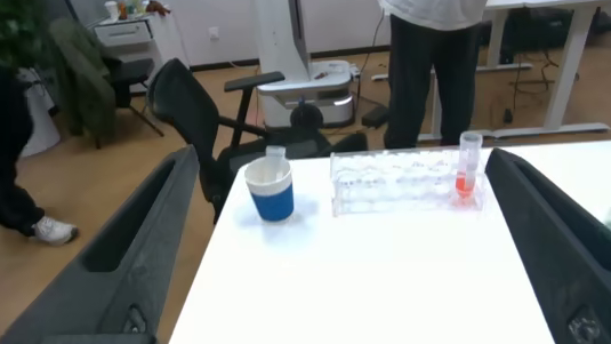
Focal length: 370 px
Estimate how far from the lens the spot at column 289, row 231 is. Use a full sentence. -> Looking through the camera, the spot at column 289, row 231 is about 1.9 ft away.
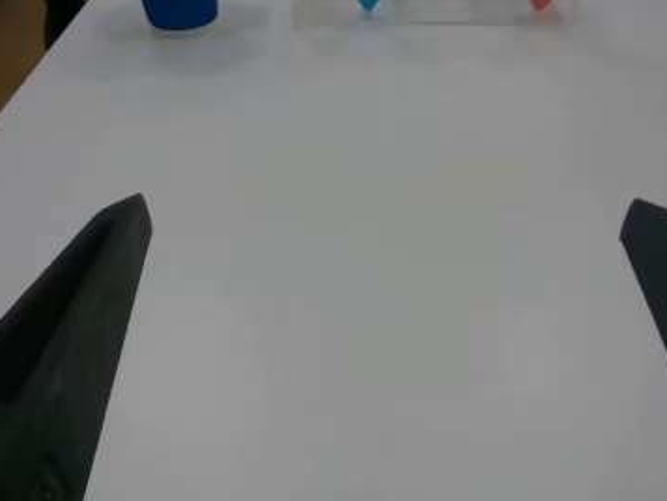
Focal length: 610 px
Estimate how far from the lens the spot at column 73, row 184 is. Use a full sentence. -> Looking through the camera, the spot at column 73, row 184 is about 1.2 ft away.
